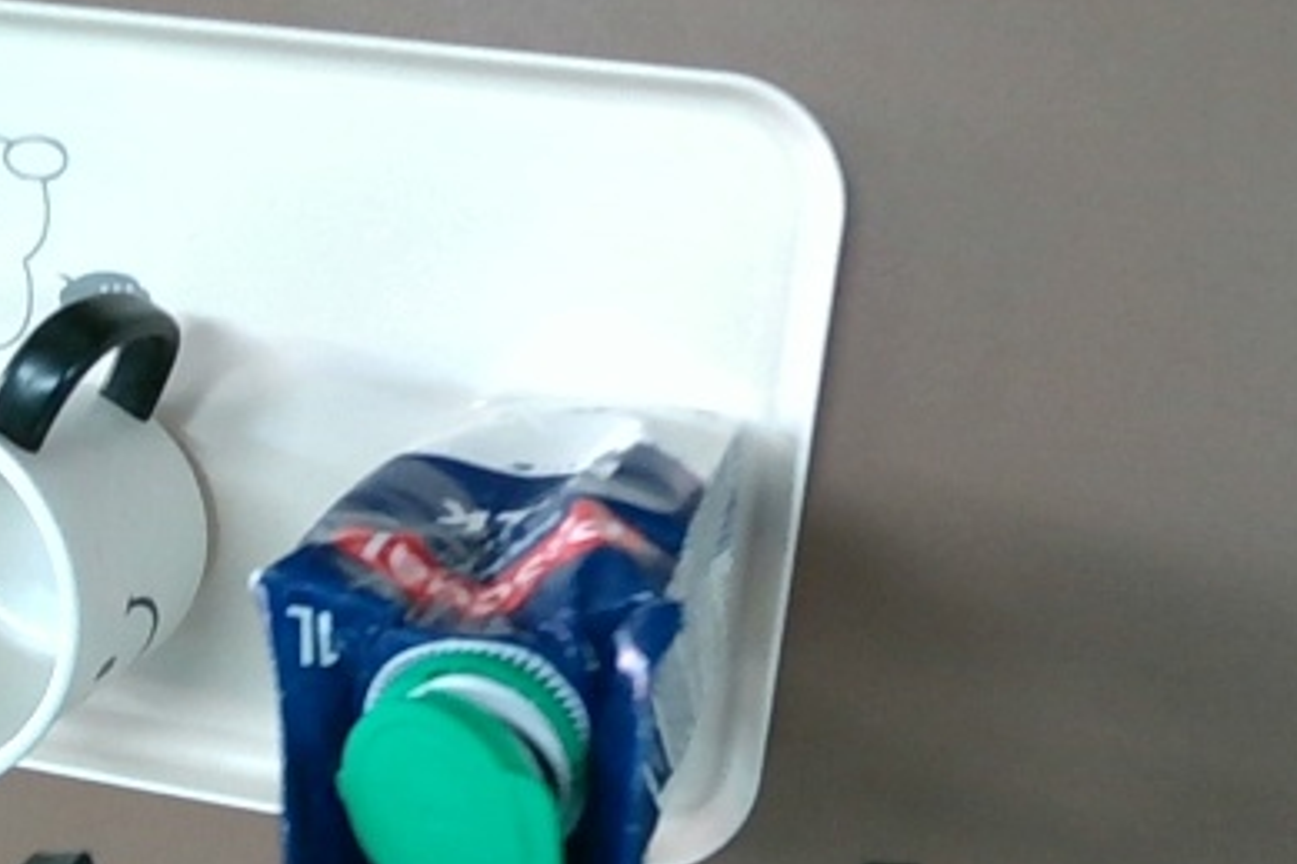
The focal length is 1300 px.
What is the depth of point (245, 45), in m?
0.356
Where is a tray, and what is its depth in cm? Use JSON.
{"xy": [391, 235], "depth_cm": 35.8}
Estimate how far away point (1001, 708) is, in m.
0.354
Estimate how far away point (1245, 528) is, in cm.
33.9
